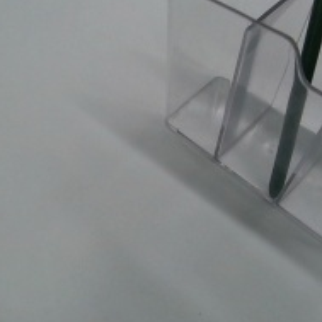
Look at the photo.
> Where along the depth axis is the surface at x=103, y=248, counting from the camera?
That's 196 mm.
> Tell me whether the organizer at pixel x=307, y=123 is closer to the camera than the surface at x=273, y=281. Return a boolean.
true
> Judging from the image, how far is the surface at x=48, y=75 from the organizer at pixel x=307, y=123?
Straight line: 185 mm.
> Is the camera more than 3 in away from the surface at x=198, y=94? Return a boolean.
true
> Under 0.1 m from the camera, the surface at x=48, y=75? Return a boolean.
false
